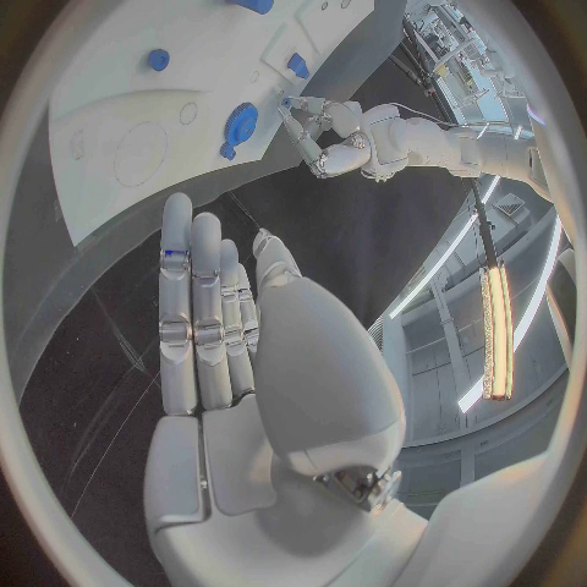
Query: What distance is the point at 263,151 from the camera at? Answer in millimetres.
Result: It's roughly 340 millimetres from the lens.
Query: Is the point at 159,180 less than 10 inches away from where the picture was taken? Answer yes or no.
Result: yes
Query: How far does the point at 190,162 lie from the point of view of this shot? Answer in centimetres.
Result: The camera is 18.0 centimetres from the point at 190,162.
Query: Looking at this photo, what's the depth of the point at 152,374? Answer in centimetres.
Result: I'd estimate 50.9 centimetres.
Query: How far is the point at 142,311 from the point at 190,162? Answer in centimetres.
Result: They're about 61.8 centimetres apart.
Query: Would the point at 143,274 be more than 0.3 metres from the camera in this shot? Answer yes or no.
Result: yes
